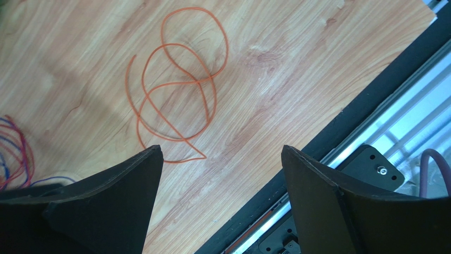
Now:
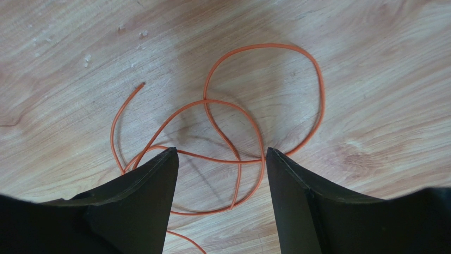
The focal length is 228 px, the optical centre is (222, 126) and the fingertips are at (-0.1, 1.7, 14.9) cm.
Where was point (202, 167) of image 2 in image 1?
[180, 97]
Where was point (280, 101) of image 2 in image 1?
[203, 38]
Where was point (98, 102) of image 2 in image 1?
[117, 74]
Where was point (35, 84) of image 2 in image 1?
[87, 76]
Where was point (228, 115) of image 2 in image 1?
[181, 56]
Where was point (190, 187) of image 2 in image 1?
[179, 115]
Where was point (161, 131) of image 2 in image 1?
[150, 81]
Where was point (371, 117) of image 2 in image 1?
[253, 28]
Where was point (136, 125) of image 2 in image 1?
[137, 82]
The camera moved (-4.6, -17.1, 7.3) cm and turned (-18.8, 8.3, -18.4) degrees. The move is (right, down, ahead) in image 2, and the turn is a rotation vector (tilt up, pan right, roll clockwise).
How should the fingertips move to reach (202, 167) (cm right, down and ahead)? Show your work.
Same point in image 1: (180, 97)
Lens distortion: small
Without the rotation = (180, 97) rotated by (18.8, -8.3, 18.4) degrees = (164, -7)
Shift in y = -7 − 167 = -174 px
Pixels from centre = -7 − 126 = -133 px
Depth = (focal length × move down − pixels from centre × move ahead) / shift = (228 × (-17.1) − (-133) × 7.3) / (-174) = (-3898.8 − (-970.9)) / (-174) = -2927.9 / (-174) = 16.8 cm
Right of the camera = (x − centre x) × depth / focal length = (202 − 222) × 16.8 / 228 = -1.5 cm
Down from the camera = (y − centre y) × depth / focal length = (167 − 126) × 16.8 / 228 = 3.0 cm
Offset = (right, down, depth) − fingertips = (-1.5, 3.0, 16.8) − (-0.1, 1.7, 14.9) = (-1.4, 1.3, 1.9) cm
Between the fingers? no
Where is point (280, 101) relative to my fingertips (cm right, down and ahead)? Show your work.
Same point in image 1: (203, 38)
Lens distortion: small
Without the rotation = (203, 38) rotated by (18.8, -8.3, 18.4) degrees = (211, -74)
Shift in y = -74 − 101 = -175 px
Pixels from centre = -74 − 126 = -200 px
Depth = (focal length × move down − pixels from centre × move ahead) / shift = (228 × (-17.1) − (-200) × 7.3) / (-175) = (-3898.8 − (-1460)) / (-175) = -2438.8 / (-175) = 13.9 cm
Right of the camera = (x − centre x) × depth / focal length = (280 − 222) × 13.9 / 228 = 3.5 cm
Down from the camera = (y − centre y) × depth / focal length = (101 − 126) × 13.9 / 228 = -1.5 cm
Offset = (right, down, depth) − fingertips = (3.5, -1.5, 13.9) − (-0.1, 1.7, 14.9) = (3.6, -3.2, -1.0) cm
Between the fingers? no
